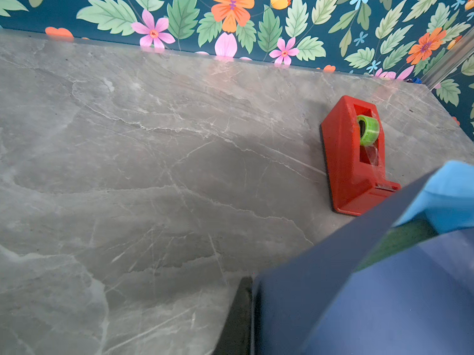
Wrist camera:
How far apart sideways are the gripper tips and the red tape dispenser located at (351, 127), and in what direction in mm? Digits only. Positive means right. +129
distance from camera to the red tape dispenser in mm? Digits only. 285
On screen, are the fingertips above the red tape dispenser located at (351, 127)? no
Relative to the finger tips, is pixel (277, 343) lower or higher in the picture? lower
